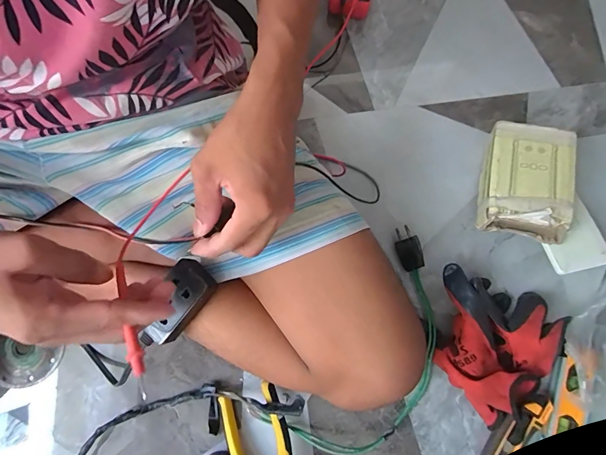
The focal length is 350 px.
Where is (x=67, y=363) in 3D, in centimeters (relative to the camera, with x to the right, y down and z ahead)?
(-28.4, 16.4, 42.5)

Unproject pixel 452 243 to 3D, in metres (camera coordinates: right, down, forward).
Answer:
(0.197, 0.021, 0.463)

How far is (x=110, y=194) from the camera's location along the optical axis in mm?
341

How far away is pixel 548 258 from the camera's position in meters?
0.450

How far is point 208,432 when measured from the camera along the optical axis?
412 millimetres

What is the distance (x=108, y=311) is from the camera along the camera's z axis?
9.26 inches

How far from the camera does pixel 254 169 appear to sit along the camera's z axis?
0.242 m

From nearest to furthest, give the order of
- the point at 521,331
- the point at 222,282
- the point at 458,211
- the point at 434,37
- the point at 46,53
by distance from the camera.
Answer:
1. the point at 46,53
2. the point at 222,282
3. the point at 521,331
4. the point at 458,211
5. the point at 434,37

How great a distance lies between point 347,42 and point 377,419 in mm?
516

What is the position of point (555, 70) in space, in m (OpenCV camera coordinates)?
(0.376, -0.234, 0.524)

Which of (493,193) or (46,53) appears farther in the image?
(493,193)

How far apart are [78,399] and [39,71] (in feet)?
1.186

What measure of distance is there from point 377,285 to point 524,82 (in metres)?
0.419

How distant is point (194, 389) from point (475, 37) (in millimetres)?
630

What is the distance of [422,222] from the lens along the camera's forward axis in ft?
1.515

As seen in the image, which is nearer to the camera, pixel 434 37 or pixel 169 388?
pixel 169 388

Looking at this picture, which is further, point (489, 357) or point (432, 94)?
point (432, 94)

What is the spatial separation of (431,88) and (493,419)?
17.01 inches

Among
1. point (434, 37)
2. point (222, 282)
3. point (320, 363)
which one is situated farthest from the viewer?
point (434, 37)

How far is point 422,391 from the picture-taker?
419 mm

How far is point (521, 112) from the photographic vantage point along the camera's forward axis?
19.94 inches

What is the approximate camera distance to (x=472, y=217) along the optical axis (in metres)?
0.469

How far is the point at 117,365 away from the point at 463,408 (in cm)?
41.8
